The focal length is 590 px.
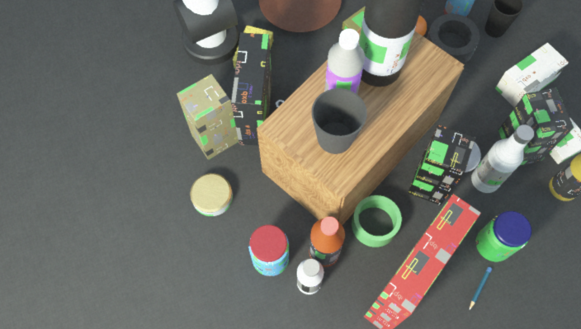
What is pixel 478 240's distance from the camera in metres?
1.181

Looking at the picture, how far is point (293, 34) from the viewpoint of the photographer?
4.582 feet

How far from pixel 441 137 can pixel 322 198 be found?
24.6 cm

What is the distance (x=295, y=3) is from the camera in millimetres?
1426

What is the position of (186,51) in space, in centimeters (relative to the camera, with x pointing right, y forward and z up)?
(-24.3, 136.3, 26.3)

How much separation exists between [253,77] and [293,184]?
0.733 feet

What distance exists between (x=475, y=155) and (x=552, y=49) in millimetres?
294

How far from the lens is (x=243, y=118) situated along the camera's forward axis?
1.167m

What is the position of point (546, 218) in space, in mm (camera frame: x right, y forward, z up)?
(526, 1221, -112)

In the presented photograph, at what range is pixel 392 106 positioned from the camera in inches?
42.58

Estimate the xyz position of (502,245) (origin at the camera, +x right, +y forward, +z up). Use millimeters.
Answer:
(390, 1096, -149)

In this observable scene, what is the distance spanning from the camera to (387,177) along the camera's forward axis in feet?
4.122

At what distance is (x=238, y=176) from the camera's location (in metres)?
1.258

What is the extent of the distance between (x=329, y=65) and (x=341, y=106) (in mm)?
81

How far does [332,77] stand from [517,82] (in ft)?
1.608

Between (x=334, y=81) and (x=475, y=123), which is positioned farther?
(x=475, y=123)

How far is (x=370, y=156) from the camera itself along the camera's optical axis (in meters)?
1.044

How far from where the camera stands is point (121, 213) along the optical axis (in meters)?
1.228

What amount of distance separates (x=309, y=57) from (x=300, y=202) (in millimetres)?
362
